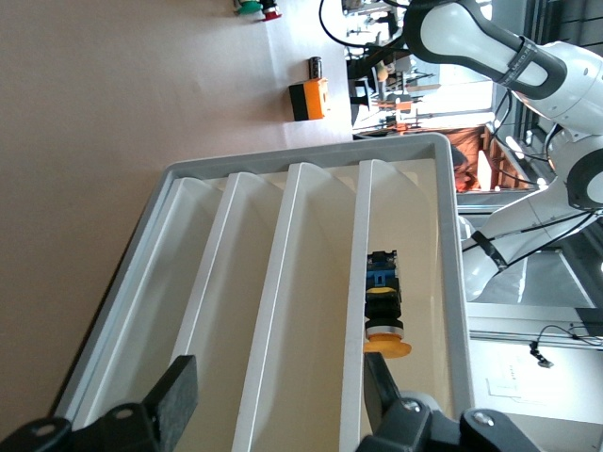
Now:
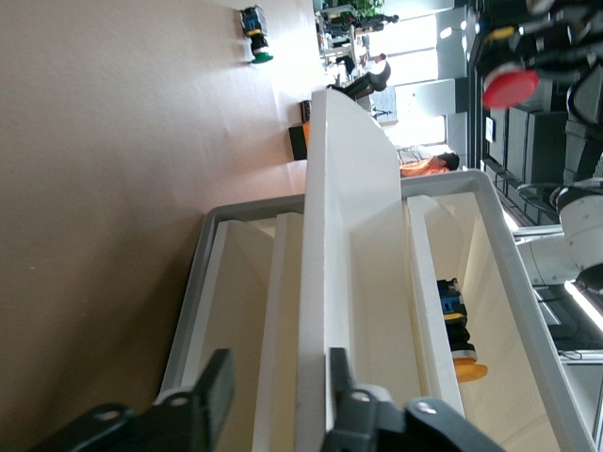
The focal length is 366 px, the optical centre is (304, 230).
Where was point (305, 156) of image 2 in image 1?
[307, 117]
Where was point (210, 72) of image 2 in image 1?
[177, 22]
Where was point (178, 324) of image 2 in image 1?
[117, 277]
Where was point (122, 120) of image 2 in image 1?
[47, 67]
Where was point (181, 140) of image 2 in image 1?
[131, 93]
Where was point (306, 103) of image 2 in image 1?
[315, 60]
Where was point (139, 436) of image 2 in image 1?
on the gripper
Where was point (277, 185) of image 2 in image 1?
[268, 145]
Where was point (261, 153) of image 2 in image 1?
[247, 112]
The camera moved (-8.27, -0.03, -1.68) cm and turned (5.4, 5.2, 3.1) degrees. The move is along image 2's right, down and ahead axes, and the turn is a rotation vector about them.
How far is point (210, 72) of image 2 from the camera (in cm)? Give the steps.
In image 1: (177, 22)
Lens distortion: small
Without the rotation = (177, 22) rotated by (-5.4, -5.2, -3.1) degrees = (135, 67)
Shift in x = 135 - 210 = -75 px
Pixels from centre = 135 - 304 = -169 px
Depth = (focal length * move right - pixels from centre * move ahead) / shift = (366 * (-8.27) - (-169) * (-1.68)) / (-75) = (-3026.82 - 283.92) / (-75) = -3310.74 / (-75) = 44.1 cm
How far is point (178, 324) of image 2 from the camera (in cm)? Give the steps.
In image 1: (117, 277)
Lens distortion: small
Without the rotation = (117, 277) rotated by (-5.4, -5.2, -3.1) degrees = (73, 328)
Shift in x = 73 - 178 = -105 px
Pixels from centre = 73 - 304 = -231 px
Depth = (focal length * move right - pixels from centre * move ahead) / shift = (366 * (-8.27) - (-231) * (-1.68)) / (-105) = (-3026.82 - 388.08) / (-105) = -3414.9 / (-105) = 32.5 cm
